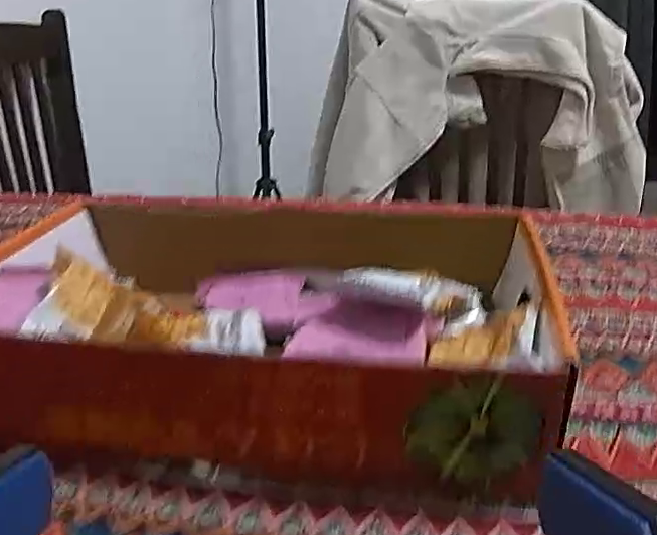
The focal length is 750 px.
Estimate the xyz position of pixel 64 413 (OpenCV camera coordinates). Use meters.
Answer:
(-0.124, 0.069, 0.333)

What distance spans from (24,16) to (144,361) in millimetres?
1086

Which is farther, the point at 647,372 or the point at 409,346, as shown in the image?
the point at 647,372

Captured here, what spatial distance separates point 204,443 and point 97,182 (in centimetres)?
124.5

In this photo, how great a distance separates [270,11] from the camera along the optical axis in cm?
188.6

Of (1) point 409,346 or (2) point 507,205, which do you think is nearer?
(1) point 409,346

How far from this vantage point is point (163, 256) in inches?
21.49

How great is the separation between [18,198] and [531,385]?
712mm

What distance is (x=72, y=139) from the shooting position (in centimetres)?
130.2

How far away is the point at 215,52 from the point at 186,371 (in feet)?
5.64

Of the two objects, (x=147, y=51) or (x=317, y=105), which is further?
(x=317, y=105)

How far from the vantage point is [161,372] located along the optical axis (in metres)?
0.31

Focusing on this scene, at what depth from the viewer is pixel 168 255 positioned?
1.790 ft

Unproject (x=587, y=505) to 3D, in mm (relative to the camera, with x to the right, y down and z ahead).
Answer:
(41, 37, 109)

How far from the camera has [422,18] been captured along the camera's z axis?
1226 mm

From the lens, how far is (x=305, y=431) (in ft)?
1.03

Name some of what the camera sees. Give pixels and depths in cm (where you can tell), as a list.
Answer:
- open orange box [236, 408]: 31.6 cm
- snacks [257, 312]

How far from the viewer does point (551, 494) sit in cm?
12.3
